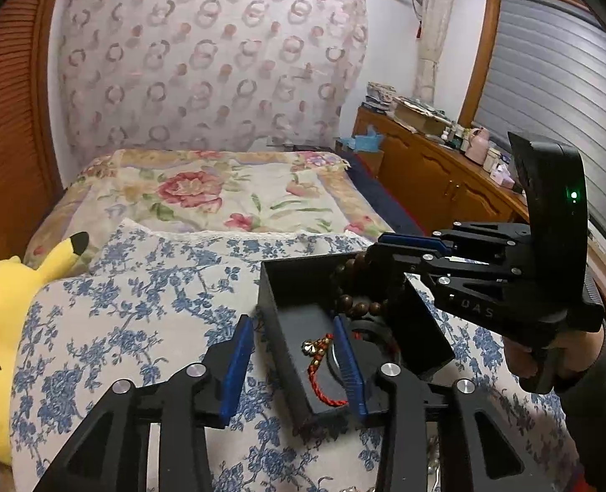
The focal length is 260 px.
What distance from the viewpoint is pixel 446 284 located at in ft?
0.42

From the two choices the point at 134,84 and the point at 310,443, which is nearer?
the point at 310,443

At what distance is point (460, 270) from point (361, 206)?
0.91 m

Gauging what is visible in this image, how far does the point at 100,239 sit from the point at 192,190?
0.41m

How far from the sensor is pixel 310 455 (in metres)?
0.14

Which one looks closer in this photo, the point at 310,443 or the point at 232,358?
the point at 232,358

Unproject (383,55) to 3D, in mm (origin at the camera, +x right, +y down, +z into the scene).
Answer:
(699, -1633, 1676)

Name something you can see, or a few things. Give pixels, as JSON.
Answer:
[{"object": "black box", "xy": [278, 303]}]

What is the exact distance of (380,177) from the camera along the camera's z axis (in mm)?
1864

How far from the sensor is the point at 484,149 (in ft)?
4.06

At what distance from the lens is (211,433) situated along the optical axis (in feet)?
0.47

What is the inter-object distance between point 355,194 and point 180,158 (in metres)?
0.83

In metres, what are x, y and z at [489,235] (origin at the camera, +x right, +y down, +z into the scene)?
(0.151, -0.010, 0.168)

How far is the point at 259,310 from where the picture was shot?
0.24 metres

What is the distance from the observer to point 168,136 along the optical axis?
1.59m

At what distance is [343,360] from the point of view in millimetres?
86

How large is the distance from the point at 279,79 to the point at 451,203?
1.46 meters

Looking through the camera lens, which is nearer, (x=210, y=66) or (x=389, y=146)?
(x=210, y=66)
